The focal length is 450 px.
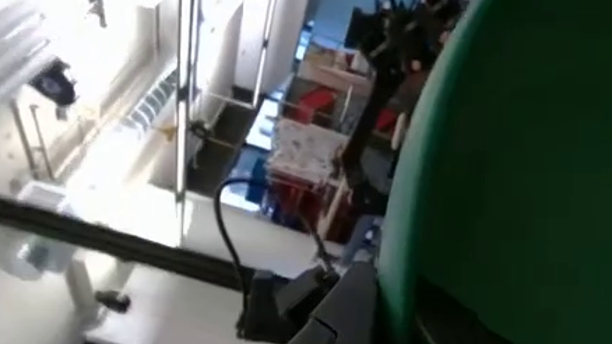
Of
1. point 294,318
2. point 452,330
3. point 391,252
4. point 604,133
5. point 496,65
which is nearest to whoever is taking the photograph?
point 452,330

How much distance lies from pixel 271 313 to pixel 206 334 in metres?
3.377

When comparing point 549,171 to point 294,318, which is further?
point 294,318

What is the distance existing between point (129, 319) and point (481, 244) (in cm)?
395.0

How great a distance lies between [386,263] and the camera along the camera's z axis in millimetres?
87

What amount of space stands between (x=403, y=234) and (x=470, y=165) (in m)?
0.059

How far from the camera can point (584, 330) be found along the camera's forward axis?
5.96 inches

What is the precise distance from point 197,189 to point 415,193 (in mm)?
4176

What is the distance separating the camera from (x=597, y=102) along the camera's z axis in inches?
6.41

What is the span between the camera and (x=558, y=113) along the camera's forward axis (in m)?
0.154

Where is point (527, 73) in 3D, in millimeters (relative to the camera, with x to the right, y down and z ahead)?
(72, -32, 145)

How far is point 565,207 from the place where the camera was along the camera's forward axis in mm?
155

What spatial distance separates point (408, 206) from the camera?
87 millimetres

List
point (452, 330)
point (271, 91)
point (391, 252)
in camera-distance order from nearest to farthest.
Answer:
point (452, 330)
point (391, 252)
point (271, 91)

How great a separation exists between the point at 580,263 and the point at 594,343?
0.030 meters

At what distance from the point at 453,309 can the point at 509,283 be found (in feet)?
0.260

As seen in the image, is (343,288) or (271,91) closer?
(343,288)

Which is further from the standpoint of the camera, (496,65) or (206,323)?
(206,323)

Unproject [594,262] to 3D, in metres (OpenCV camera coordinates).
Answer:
(0.107, 0.033, 0.158)

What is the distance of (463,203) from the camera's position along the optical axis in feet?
0.437

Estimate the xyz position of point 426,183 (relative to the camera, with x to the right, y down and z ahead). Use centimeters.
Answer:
(2.4, 0.2, 8.8)

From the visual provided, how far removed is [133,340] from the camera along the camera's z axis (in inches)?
141.26

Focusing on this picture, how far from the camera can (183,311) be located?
142.54 inches
